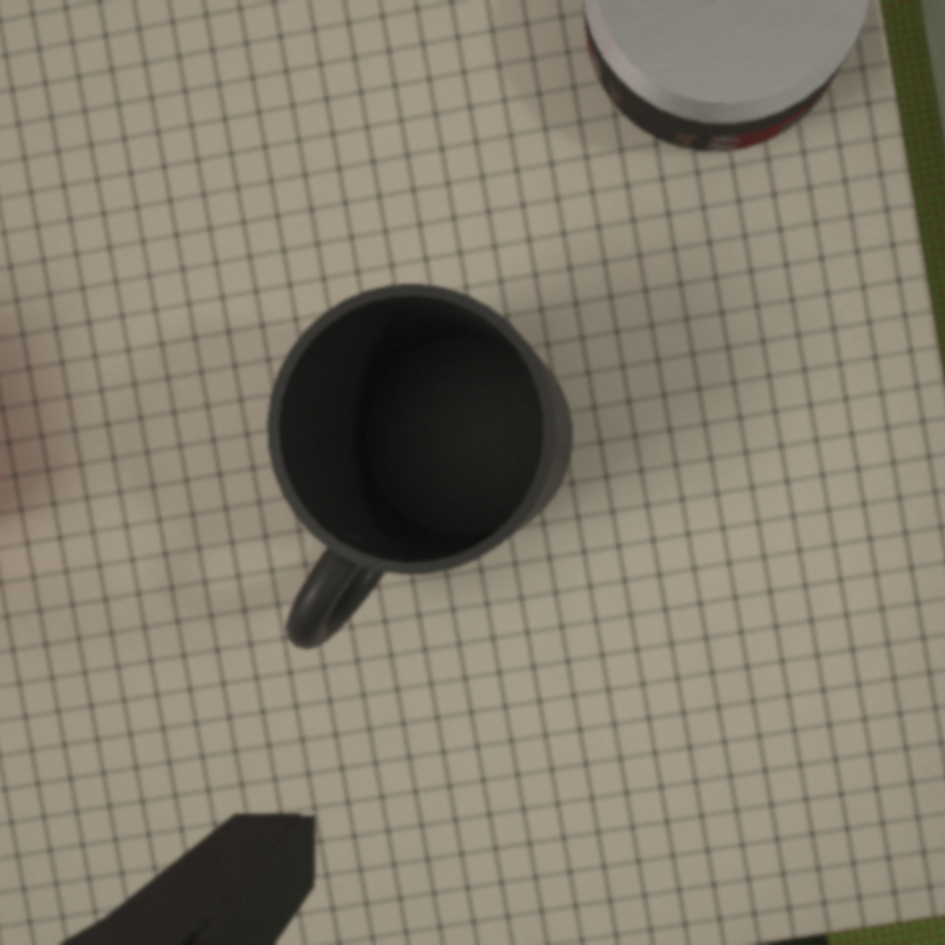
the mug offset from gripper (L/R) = Left 6.7 centimeters
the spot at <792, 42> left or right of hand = Right
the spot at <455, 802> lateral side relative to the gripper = Left
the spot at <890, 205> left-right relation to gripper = Right
